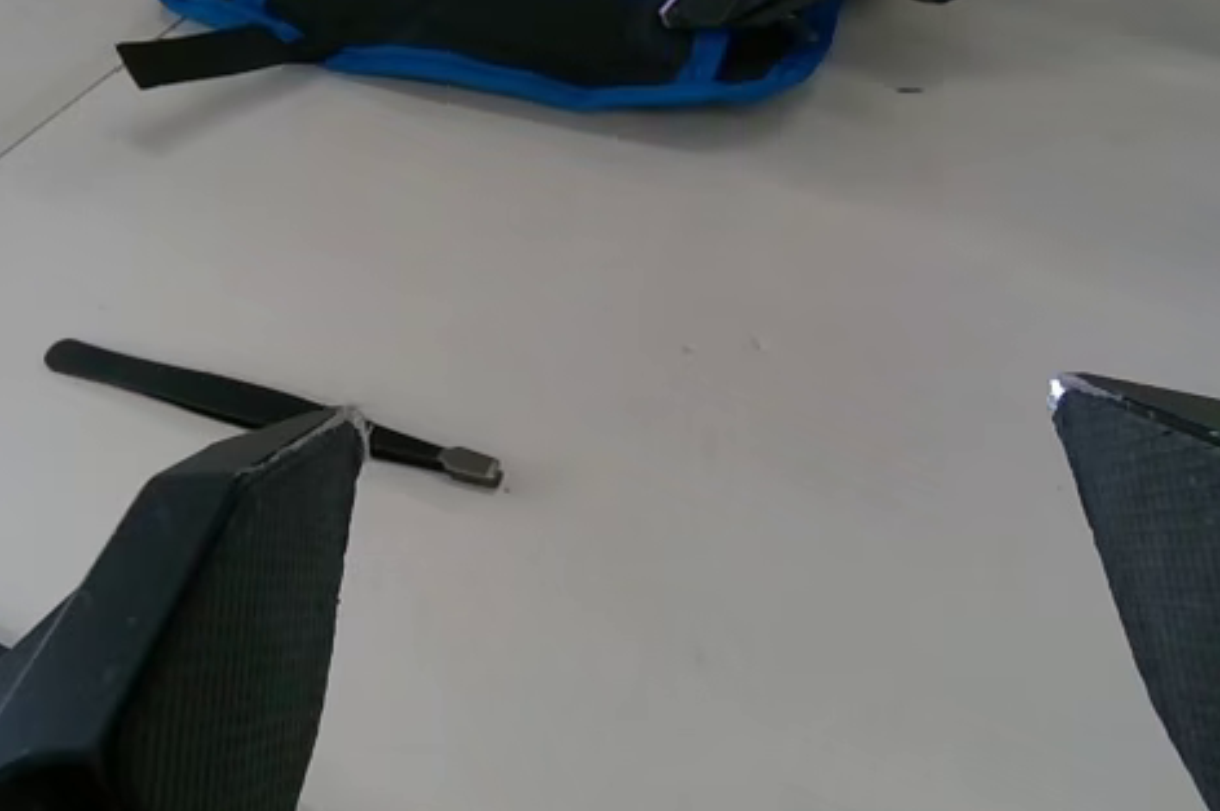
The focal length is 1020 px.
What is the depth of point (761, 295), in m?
0.27
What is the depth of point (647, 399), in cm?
24.4
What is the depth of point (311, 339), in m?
0.26
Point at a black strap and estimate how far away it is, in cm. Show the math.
Position in the image: (218, 55)
Opposite edges: (127, 67), (299, 44)
Span in the image = sqrt((299 - 127)**2 + (67 - 44)**2) = 174 px
Actual span ~ 5.1 cm
Distance = focal length * actual span / span in the image = 1020 * 5.1 / 174 = 29.9 cm
